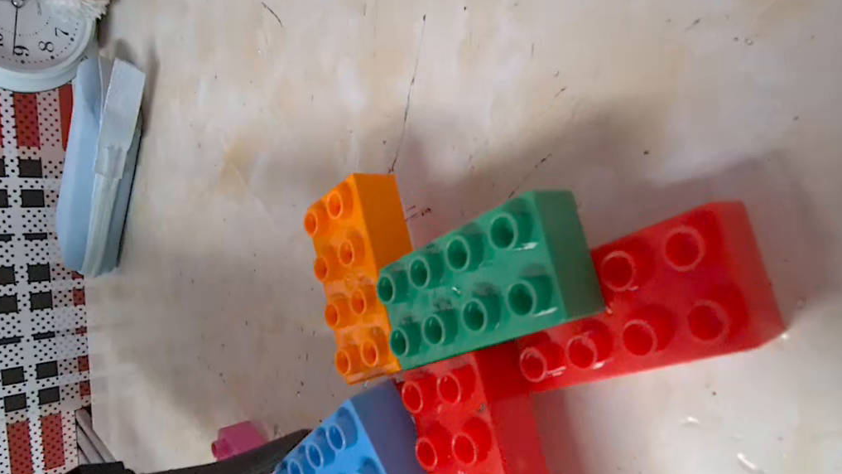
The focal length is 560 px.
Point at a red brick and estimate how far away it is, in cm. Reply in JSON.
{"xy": [483, 471], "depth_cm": 15.7}
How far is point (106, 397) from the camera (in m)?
0.585
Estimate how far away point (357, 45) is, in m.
0.236
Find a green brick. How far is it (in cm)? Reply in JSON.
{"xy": [492, 280], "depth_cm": 14.6}
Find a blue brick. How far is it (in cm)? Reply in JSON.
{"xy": [346, 471], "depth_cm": 18.0}
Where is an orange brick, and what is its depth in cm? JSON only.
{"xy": [354, 271], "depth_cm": 18.9}
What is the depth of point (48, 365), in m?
0.670
